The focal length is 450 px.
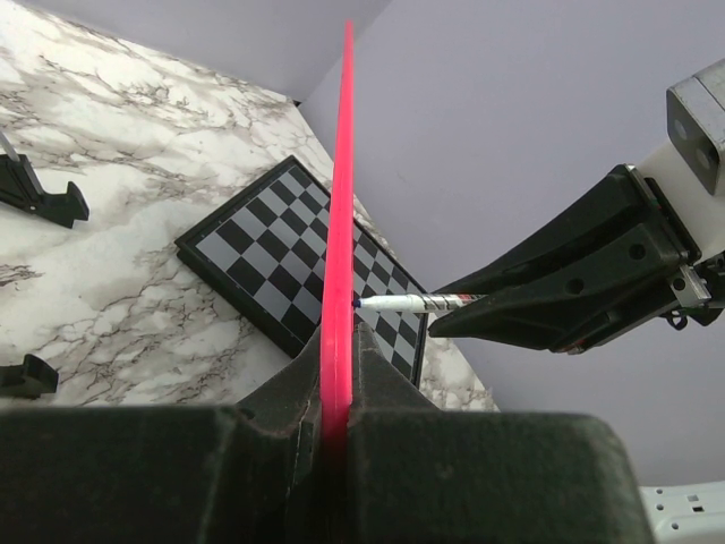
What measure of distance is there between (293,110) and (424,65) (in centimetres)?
25.0

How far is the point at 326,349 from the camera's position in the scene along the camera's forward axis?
0.098 m

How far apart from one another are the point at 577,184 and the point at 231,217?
51.8 centimetres

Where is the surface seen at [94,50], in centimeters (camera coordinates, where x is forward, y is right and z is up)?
(50.1, -31.0, 25.9)

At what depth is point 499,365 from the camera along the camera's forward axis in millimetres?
770

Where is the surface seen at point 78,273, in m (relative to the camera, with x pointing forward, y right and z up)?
(0.334, -0.218, 0.003)

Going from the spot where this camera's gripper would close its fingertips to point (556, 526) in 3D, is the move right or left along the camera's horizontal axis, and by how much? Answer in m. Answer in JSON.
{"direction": "right", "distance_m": 0.019}

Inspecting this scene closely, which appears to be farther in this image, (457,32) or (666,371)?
(457,32)

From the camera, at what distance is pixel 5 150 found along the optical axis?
31.3 centimetres

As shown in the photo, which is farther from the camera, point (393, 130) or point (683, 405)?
point (393, 130)

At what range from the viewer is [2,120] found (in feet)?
1.187

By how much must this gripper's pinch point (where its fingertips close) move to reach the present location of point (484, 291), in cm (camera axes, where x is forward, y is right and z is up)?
(10.6, 7.5, 1.0)

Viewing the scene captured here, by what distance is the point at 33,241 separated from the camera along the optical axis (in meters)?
0.323

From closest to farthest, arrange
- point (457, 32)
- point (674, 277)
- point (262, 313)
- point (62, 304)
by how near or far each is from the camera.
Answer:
1. point (674, 277)
2. point (62, 304)
3. point (262, 313)
4. point (457, 32)

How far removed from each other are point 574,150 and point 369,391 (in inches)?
27.68

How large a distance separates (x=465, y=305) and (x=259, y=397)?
0.179 m

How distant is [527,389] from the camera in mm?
752

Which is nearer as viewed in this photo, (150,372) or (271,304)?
(150,372)

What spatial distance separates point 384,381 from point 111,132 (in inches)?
18.50

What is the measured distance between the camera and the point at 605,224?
0.221 m

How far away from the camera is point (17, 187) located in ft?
1.032

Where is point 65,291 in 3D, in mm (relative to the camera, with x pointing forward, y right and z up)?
(318, -218, -10)

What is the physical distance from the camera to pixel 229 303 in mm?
429

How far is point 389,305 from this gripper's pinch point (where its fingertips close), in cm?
8.3

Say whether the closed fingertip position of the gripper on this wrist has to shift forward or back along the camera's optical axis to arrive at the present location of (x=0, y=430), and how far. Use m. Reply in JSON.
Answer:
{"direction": "back", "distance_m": 0.115}

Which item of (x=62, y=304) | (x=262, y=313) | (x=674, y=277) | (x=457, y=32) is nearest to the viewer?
(x=674, y=277)

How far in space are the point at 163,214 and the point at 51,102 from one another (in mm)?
142
